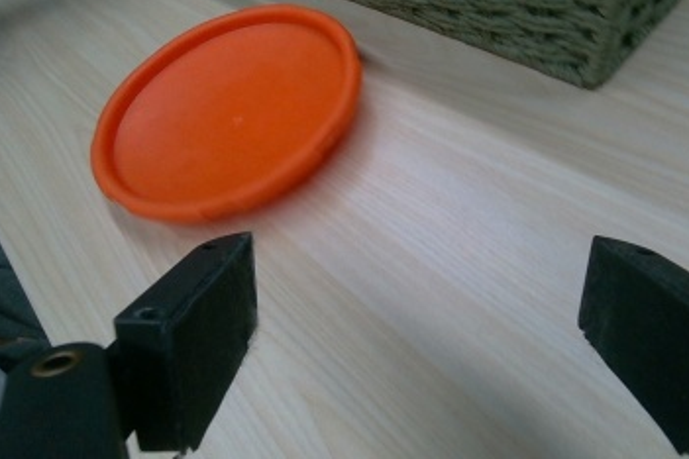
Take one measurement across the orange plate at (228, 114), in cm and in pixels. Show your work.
Physical span: about 14.4 cm
Opposite edges: (97, 181), (357, 52)
Span in pixels = sqrt((357 - 97)^2 + (181 - 52)^2) = 290 px
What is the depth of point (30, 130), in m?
0.288
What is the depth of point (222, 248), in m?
0.087
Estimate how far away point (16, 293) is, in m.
0.331
